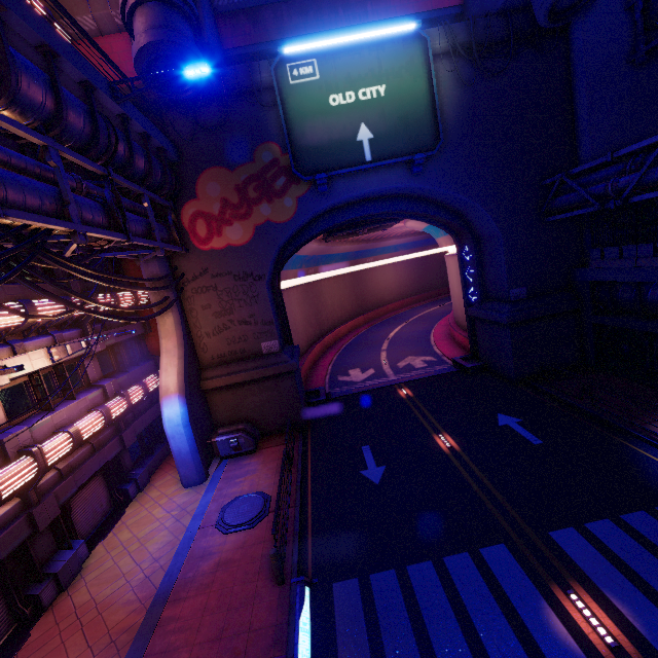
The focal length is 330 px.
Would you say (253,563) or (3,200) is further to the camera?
(253,563)

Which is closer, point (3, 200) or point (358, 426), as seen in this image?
point (3, 200)

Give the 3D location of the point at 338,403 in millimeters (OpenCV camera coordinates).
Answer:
(641, 4889, 21578)

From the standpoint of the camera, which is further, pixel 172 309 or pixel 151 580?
pixel 172 309

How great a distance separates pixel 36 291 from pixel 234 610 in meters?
9.77

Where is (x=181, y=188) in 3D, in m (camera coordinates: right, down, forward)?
(-7.51, -7.14, 16.75)

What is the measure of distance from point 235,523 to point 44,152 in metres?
12.8

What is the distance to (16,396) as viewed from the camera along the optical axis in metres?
11.4

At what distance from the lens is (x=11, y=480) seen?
934 cm

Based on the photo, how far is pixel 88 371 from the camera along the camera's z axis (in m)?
14.6

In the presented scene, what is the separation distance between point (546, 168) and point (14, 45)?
21.7 meters

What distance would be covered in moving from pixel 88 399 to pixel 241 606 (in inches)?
397

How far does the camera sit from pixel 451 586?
27.9ft

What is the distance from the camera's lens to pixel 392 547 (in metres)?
10.0

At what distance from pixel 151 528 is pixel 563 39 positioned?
29645 millimetres

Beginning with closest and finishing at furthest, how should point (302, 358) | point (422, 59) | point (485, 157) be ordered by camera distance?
point (422, 59)
point (485, 157)
point (302, 358)

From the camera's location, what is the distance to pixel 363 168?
16.4 m

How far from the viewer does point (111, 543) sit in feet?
41.0

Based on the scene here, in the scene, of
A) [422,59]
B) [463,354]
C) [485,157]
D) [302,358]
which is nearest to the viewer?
[422,59]

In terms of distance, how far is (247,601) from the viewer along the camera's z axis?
29.6ft

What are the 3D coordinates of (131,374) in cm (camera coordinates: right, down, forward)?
(-1022, 236, 1698)

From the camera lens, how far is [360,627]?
26.2 ft

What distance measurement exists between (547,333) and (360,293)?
3086 centimetres
